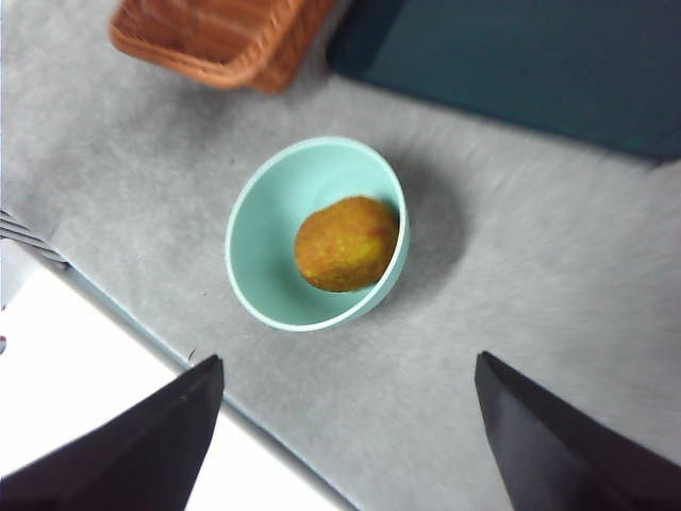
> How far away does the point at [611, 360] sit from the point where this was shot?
About 252 mm
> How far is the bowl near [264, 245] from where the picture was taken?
About 331 mm
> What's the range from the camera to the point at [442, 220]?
About 312 mm
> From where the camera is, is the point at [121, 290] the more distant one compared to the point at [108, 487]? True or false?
True
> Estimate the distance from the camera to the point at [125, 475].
About 79 mm
